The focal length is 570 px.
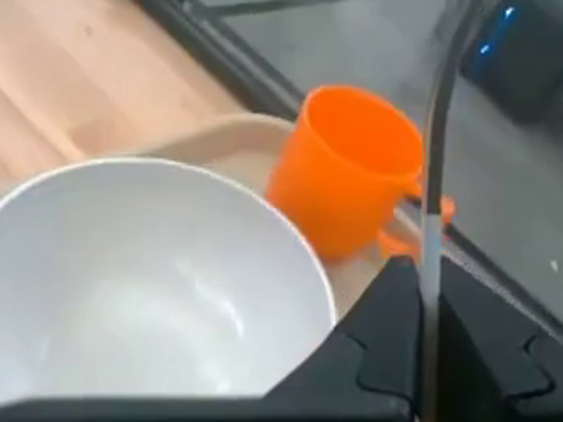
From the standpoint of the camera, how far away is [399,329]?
0.076m

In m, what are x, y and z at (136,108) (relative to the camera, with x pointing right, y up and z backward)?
(-0.102, 0.074, -0.433)

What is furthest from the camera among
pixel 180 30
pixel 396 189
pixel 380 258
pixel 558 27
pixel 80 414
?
pixel 558 27

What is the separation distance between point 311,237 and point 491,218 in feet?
5.657

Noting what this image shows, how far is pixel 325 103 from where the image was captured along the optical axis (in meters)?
0.368

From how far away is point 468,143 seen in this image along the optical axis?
7.308ft

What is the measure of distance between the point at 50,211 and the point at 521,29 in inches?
101.16

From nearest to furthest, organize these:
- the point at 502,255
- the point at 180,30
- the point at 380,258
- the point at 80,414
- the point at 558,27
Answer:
1. the point at 80,414
2. the point at 380,258
3. the point at 180,30
4. the point at 502,255
5. the point at 558,27

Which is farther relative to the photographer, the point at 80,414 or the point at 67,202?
the point at 67,202

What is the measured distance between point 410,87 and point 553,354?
2.425 m

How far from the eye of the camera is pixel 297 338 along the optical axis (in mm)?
268

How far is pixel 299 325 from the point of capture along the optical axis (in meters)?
0.270

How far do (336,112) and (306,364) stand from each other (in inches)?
12.73

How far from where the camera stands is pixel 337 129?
38.8cm

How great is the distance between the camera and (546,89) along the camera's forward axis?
8.048 feet

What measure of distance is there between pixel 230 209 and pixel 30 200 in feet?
0.293

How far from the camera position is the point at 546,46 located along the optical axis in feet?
7.816

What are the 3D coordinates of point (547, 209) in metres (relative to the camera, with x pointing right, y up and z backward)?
(1.042, 0.007, -2.119)

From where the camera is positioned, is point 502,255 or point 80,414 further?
point 502,255

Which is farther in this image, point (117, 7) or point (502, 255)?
point (502, 255)

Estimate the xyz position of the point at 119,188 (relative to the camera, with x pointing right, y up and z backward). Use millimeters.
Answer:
(-73, 11, -278)

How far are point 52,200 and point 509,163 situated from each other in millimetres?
2254

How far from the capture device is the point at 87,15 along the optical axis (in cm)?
48.5
